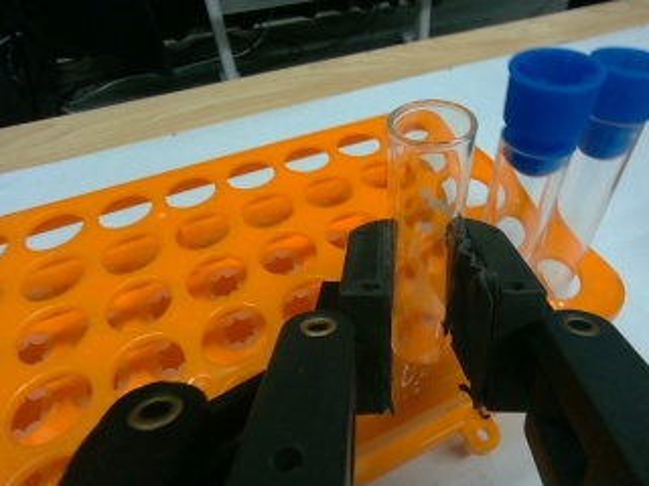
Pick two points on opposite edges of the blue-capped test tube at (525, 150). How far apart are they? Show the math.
Actual size ≈ 3.4 cm
Edges: (497, 225), (565, 49)
Size in pixels = √((565 - 497)² + (225 - 49)²) = 189 px
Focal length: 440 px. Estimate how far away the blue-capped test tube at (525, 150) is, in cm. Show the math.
Depth = focal length · actual size / size in pixels = 440 · 3.4 / 189 = 7.9 cm
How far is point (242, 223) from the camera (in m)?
0.150
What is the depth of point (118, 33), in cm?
137.7
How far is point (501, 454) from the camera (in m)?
0.144
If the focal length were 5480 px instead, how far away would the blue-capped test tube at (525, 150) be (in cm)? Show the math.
Depth = focal length · actual size / size in pixels = 5480 · 3.4 / 189 = 98.6 cm
